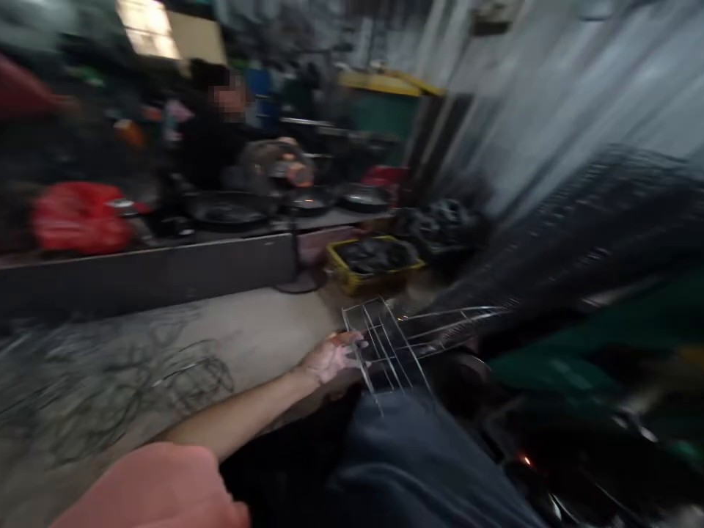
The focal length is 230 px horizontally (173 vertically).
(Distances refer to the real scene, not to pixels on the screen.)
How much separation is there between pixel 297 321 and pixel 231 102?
1568 millimetres

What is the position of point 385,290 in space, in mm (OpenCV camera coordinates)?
(189, 204, 1326)

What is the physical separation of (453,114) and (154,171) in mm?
1911

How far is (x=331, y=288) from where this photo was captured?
1335 mm

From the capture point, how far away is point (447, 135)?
1.551 meters

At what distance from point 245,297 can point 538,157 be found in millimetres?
1792

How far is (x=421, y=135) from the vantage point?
1661 millimetres

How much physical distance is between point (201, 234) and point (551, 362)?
4.734 ft

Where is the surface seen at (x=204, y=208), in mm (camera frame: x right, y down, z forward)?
(-712, -354, 1110)

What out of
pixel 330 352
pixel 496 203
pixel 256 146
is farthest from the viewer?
pixel 496 203

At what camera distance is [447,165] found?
5.139 ft

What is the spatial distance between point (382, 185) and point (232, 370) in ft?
5.569

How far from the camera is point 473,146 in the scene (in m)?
1.491

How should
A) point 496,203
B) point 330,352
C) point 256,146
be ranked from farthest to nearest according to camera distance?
point 496,203 > point 256,146 > point 330,352

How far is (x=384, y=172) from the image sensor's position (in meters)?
1.695

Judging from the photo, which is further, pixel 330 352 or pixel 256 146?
pixel 256 146

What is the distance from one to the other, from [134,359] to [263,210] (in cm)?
99.8

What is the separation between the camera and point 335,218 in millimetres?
1278

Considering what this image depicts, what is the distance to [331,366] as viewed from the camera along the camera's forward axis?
0.350 metres

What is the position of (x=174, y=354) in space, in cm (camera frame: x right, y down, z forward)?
(-75.6, 50.9, 95.7)

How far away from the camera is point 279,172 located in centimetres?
81.7
